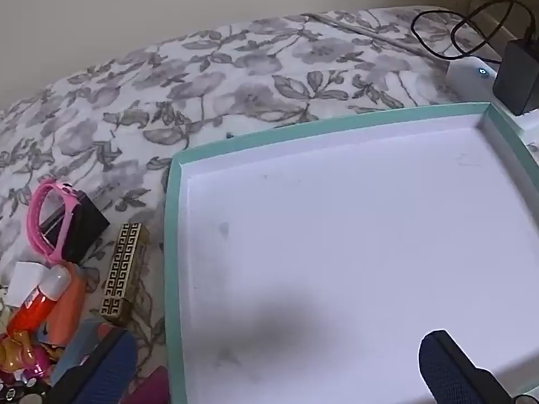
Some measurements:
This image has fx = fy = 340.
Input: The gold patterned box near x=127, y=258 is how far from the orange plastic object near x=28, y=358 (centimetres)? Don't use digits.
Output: Eleven centimetres.
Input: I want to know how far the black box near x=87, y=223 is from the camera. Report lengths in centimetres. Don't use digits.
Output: Twenty-five centimetres.
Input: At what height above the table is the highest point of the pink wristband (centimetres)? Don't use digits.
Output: Six centimetres.
